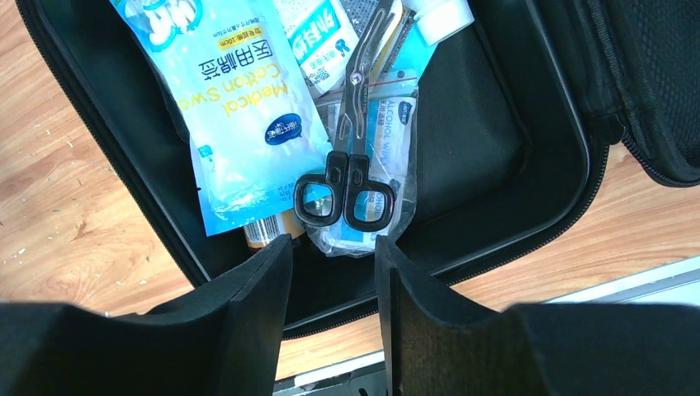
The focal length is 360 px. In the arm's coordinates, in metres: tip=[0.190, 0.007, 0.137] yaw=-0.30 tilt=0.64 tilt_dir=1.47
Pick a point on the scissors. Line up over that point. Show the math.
Scissors: pixel (346, 181)
Where the gripper would land: (354, 201)
Error right in the picture ≈ -0.005 m
Error up in the picture ≈ 0.012 m
Picture right, in the arm's axes = (cos(yaw), sin(yaw)) = (cos(-0.30), sin(-0.30)) = (0.955, -0.296)
Picture up, in the arm's axes = (-sin(yaw), cos(yaw)) = (0.296, 0.955)
Move = error right × picture right + error up × picture up = -0.005 × (0.955, -0.296) + 0.012 × (0.296, 0.955) = (-0.001, 0.013) m
New position = tip + move = (0.190, 0.007) + (-0.001, 0.013) = (0.189, 0.020) m
Length of the move = √((-0.001)² + 0.013²) = 0.013 m
Lined up to begin with (within 0.02 m)? 0.013 < 0.02, so yes
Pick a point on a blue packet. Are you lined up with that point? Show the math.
Blue packet: pixel (215, 43)
Where the gripper would land: (354, 201)
Error right in the picture ≈ -0.080 m
Error up in the picture ≈ 0.092 m
Picture right, in the arm's axes = (cos(yaw), sin(yaw)) = (cos(-0.30), sin(-0.30)) = (0.955, -0.296)
Picture up, in the arm's axes = (-sin(yaw), cos(yaw)) = (0.296, 0.955)
Move = error right × picture right + error up × picture up = -0.080 × (0.955, -0.296) + 0.092 × (0.296, 0.955) = (-0.049, 0.112) m
New position = tip + move = (0.190, 0.007) + (-0.049, 0.112) = (0.141, 0.119) m
Length of the move = √((-0.049)² + 0.112²) = 0.122 m
Lined up (within 0.02 m)? 0.122 ≥ 0.02, so no
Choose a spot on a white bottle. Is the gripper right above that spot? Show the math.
White bottle: pixel (443, 16)
Where the gripper would land: (354, 201)
Error right in the picture ≈ 0.047 m
Error up in the picture ≈ 0.104 m
Picture right, in the arm's axes = (cos(yaw), sin(yaw)) = (cos(-0.30), sin(-0.30)) = (0.955, -0.296)
Picture up, in the arm's axes = (-sin(yaw), cos(yaw)) = (0.296, 0.955)
Move = error right × picture right + error up × picture up = 0.047 × (0.955, -0.296) + 0.104 × (0.296, 0.955) = (0.076, 0.085) m
New position = tip + move = (0.190, 0.007) + (0.076, 0.085) = (0.266, 0.092) m
Length of the move = √(0.076² + 0.085²) = 0.114 m
Lined up (within 0.02 m)? 0.114 ≥ 0.02, so no
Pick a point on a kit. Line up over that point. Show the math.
Kit: pixel (565, 78)
Where the gripper would land: (354, 201)
Error right in the picture ≈ 0.099 m
Error up in the picture ≈ 0.068 m
Picture right, in the arm's axes = (cos(yaw), sin(yaw)) = (cos(-0.30), sin(-0.30)) = (0.955, -0.296)
Picture up, in the arm's axes = (-sin(yaw), cos(yaw)) = (0.296, 0.955)
Move = error right × picture right + error up × picture up = 0.099 × (0.955, -0.296) + 0.068 × (0.296, 0.955) = (0.115, 0.036) m
New position = tip + move = (0.190, 0.007) + (0.115, 0.036) = (0.305, 0.043) m
Length of the move = √(0.115² + 0.036²) = 0.121 m
Lined up to begin with (within 0.02 m)? 0.121 ≥ 0.02, so no
